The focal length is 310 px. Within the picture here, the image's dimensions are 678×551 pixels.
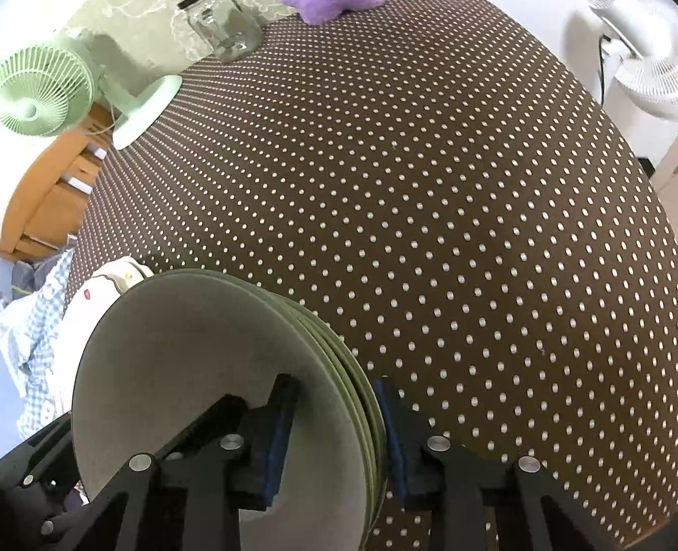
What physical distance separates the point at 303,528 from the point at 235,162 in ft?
0.908

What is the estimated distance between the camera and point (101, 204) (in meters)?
0.358

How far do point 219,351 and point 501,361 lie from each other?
0.139 metres

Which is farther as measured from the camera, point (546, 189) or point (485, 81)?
point (485, 81)

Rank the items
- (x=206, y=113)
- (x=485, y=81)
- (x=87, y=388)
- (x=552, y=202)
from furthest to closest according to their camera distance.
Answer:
(x=206, y=113) → (x=485, y=81) → (x=552, y=202) → (x=87, y=388)

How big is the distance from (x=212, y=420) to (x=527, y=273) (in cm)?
17.4

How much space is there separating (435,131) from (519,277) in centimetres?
12.2

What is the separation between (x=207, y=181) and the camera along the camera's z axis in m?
0.263

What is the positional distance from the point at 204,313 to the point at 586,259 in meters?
0.204

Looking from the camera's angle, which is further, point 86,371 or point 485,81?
point 485,81

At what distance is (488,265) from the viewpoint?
0.160 meters

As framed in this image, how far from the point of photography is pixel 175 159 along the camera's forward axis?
30.3 cm

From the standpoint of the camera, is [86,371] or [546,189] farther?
[546,189]

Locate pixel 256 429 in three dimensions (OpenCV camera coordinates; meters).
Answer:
(-0.024, 0.044, 0.078)

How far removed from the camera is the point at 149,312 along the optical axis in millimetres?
102

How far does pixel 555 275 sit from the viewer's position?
0.145 metres

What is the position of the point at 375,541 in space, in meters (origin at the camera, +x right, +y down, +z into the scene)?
(0.022, 0.152, 0.126)

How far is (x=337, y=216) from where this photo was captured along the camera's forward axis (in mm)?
201

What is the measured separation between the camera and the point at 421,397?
0.491 ft

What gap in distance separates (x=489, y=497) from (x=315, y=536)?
0.065m

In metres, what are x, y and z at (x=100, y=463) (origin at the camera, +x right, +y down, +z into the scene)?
(-0.109, 0.081, 0.085)

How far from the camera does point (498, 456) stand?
12.5 cm

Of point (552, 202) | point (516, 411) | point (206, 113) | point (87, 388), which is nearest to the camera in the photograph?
point (87, 388)
